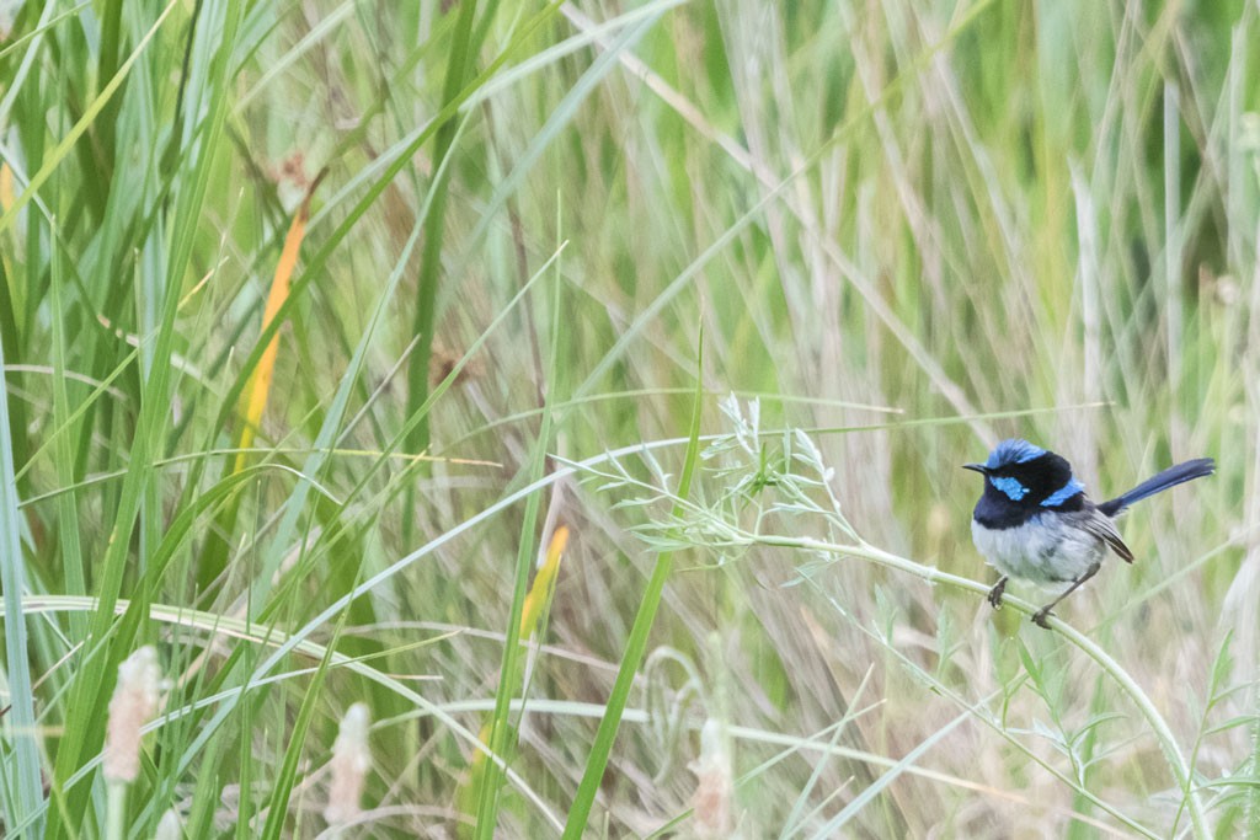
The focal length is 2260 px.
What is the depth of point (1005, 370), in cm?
124.1
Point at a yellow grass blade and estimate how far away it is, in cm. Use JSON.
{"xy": [268, 314], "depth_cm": 103.5}
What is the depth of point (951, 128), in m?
1.297
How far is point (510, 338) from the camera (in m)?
1.181
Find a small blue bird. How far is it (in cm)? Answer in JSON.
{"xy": [1051, 518], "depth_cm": 98.8}
